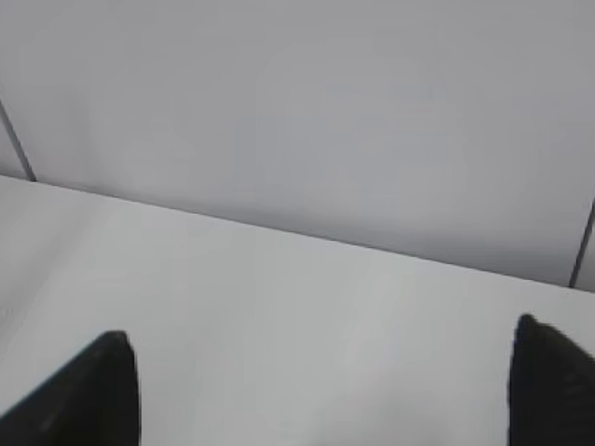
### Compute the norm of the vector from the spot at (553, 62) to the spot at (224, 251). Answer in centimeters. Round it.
approx. 25 cm

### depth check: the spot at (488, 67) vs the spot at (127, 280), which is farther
the spot at (127, 280)

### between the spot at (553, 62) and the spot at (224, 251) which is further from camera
the spot at (224, 251)

